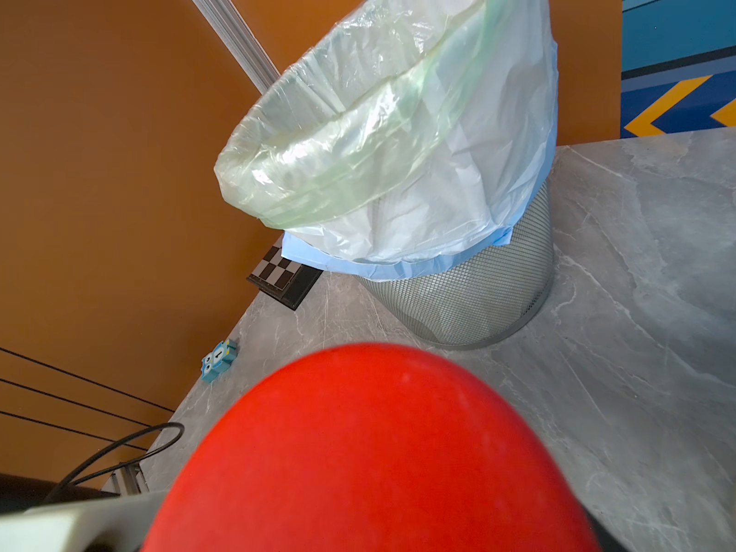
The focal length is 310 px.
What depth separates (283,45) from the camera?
62.1 cm

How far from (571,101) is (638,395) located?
1.205 ft

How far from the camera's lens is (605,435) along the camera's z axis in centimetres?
25.2

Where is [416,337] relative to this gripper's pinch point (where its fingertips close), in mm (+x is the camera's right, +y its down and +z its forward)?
(59, 27, 310)

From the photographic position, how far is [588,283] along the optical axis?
1.067 ft

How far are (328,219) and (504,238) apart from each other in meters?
0.121

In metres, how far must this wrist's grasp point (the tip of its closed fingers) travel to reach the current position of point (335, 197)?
0.125

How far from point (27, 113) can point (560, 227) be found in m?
0.760

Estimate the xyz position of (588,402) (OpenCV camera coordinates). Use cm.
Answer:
(19.8, 10.5, 26.9)

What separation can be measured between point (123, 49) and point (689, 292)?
83.5 cm

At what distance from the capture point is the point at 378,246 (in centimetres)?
22.3

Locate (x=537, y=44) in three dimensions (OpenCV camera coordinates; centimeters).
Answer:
(9.4, -12.0, 16.5)

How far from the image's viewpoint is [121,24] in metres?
0.524

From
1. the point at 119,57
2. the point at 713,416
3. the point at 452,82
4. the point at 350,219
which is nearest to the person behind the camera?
the point at 452,82

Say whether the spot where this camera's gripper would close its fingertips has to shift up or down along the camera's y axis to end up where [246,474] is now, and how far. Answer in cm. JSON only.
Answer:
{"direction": "up", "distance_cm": 2.0}

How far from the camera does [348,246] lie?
22.6 centimetres

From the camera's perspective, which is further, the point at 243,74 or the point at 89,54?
the point at 243,74

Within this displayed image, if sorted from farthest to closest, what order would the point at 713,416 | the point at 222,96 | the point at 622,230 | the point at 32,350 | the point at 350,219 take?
the point at 222,96 → the point at 32,350 → the point at 622,230 → the point at 713,416 → the point at 350,219

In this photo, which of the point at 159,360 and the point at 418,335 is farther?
the point at 159,360

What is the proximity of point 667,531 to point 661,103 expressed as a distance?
0.434 meters

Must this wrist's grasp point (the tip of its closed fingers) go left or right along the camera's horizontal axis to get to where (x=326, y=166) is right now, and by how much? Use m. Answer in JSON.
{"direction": "left", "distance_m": 0.026}

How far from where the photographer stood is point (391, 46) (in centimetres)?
33.3

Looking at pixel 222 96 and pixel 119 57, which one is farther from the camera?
pixel 222 96

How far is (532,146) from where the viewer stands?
0.209m

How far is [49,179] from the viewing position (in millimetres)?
488

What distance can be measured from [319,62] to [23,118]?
0.459 meters

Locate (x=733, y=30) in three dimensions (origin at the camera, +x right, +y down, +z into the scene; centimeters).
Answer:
(37.9, -23.7, 29.6)
